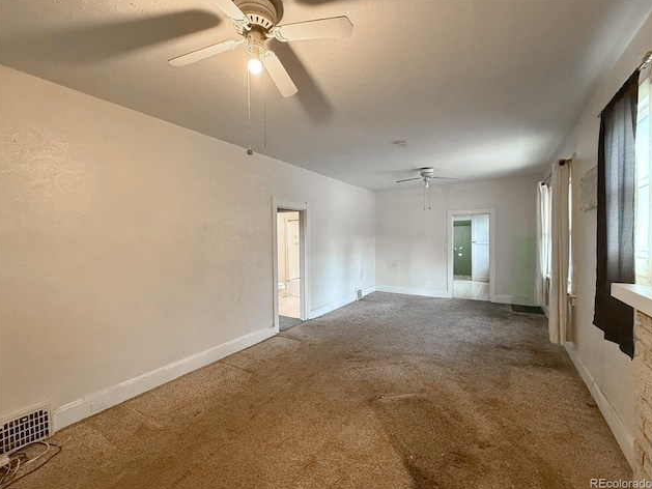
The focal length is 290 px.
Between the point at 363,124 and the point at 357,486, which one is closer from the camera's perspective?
the point at 357,486

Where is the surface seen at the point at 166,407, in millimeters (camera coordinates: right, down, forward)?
(-1273, 1302, 2283)

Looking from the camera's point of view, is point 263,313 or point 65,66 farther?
point 263,313

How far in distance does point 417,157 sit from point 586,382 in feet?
9.76

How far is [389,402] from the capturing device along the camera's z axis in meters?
2.31

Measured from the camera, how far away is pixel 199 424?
207cm

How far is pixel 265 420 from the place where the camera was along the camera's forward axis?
2.11 m

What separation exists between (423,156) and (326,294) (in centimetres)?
276

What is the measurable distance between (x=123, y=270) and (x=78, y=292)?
33 centimetres

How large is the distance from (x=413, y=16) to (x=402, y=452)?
2440 mm

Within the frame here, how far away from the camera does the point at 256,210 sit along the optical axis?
3.64 m

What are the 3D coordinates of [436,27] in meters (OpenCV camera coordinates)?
(0.58, -1.13, 1.49)

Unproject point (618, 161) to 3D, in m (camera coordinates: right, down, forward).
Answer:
(1.73, -0.49, 1.70)

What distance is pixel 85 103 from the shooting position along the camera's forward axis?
217cm

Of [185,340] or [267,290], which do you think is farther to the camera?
[267,290]

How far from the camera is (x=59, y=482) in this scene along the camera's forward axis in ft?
5.24

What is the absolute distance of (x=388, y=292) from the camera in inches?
267

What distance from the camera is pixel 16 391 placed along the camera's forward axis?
185cm

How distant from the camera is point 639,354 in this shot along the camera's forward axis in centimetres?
121

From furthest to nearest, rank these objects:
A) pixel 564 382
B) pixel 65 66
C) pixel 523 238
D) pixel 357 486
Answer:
pixel 523 238 → pixel 564 382 → pixel 65 66 → pixel 357 486

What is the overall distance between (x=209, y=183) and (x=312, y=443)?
101 inches

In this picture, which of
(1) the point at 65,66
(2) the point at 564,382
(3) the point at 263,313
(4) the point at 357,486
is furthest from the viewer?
(3) the point at 263,313

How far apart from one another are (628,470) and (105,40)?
148 inches
